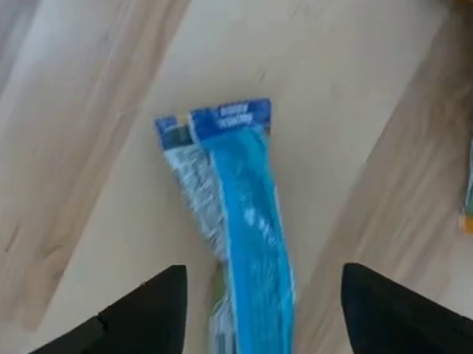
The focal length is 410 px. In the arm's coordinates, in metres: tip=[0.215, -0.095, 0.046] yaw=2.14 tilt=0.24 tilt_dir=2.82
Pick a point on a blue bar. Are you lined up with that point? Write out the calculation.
Blue bar: at (240, 234)
Spot straight below the gripper: (243, 251)
Error right in the picture ≈ -0.001 m
Error up in the picture ≈ 0.006 m
Picture right, in the arm's axes = (cos(yaw), sin(yaw)) = (cos(2.14), sin(2.14)) = (-0.539, 0.842)
Picture up, in the arm's axes = (-sin(yaw), cos(yaw)) = (-0.842, -0.539)
Move = error right × picture right + error up × picture up = -0.001 × (-0.539, 0.842) + 0.006 × (-0.842, -0.539) = (-0.005, -0.004) m
Target = tip + move = (0.215, -0.095) + (-0.005, -0.004) = (0.210, -0.099) m
Length of the move = √((-0.005)² + (-0.004)²) = 0.006 m
Lined up (within 0.02 m)? 0.006 < 0.02, so yes
